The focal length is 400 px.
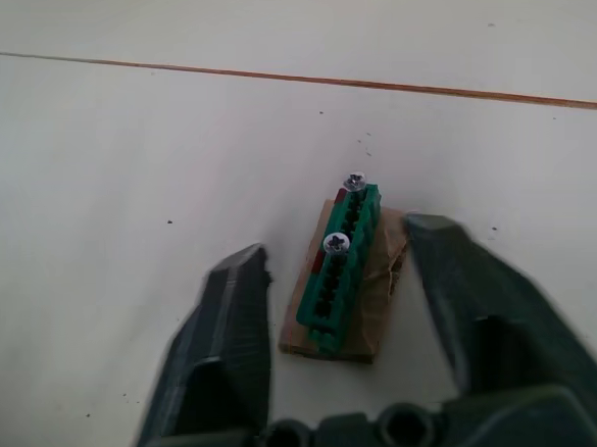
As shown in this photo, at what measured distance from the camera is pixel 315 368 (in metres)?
0.10

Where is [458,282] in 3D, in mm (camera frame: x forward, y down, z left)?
(72, 11, -29)

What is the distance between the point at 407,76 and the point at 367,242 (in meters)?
0.08

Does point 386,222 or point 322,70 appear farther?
point 322,70

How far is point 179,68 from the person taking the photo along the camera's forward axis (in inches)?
7.56

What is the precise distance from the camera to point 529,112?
0.13m

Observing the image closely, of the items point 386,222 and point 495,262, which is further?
point 386,222

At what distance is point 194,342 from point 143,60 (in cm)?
17.9

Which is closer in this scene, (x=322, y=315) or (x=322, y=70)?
(x=322, y=315)

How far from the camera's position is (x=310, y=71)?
0.17m

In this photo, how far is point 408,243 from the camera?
112 millimetres

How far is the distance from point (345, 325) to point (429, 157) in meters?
0.06

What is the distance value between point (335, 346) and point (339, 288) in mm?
16

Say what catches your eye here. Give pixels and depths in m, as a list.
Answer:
- green screw holder (337, 276): 0.095 m

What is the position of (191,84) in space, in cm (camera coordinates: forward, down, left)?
(18.3, -6.4, 4.9)

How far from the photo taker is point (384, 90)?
15.2cm

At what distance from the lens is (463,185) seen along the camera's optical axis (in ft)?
0.40

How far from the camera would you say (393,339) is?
0.345ft
